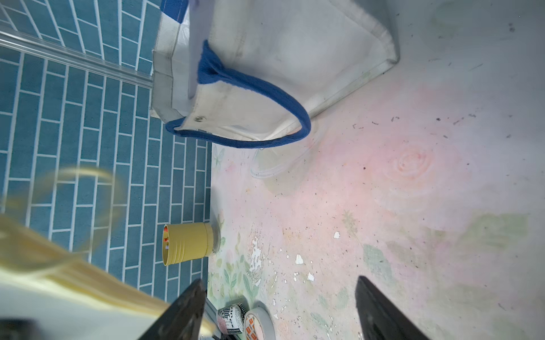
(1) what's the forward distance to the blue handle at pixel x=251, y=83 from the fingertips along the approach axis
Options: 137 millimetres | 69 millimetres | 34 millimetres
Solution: 137 millimetres
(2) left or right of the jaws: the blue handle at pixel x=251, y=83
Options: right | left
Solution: left
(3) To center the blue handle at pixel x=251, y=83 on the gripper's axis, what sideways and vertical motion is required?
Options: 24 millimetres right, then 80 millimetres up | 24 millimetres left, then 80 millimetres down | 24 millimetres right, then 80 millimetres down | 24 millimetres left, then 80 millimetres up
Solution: 24 millimetres left, then 80 millimetres up
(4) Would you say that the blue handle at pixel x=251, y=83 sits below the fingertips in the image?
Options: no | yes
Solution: no
